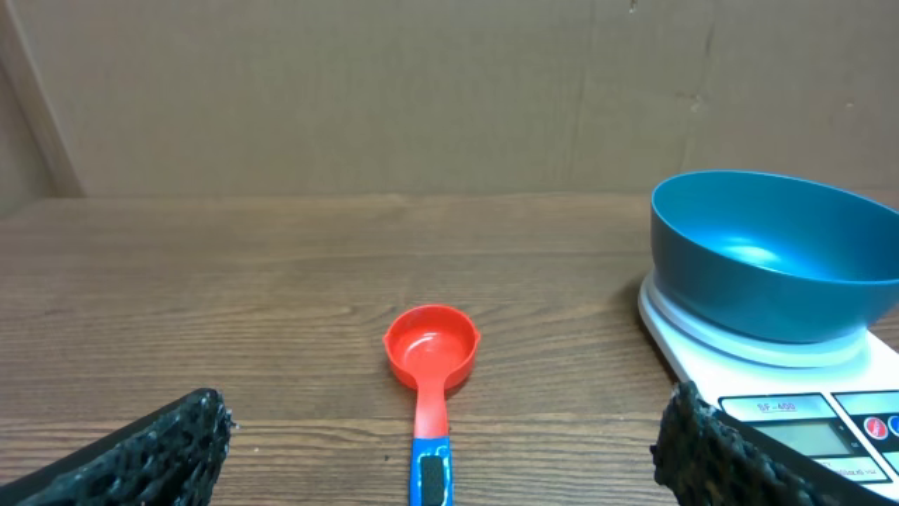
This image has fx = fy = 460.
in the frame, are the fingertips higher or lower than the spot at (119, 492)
higher
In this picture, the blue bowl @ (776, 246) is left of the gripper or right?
right
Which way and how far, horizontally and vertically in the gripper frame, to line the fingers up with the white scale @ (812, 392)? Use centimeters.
22.6 cm to the right; 13.0 cm down
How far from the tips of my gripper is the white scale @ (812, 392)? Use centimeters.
29.9 cm
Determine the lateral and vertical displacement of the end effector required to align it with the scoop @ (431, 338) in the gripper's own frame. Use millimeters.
14 mm to the left; 133 mm down
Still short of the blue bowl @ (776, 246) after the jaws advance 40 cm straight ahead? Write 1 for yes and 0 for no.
0
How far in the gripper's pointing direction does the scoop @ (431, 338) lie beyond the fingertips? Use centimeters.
20.7 cm
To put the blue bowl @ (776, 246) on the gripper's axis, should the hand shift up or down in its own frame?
down
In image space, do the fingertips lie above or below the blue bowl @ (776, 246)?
below
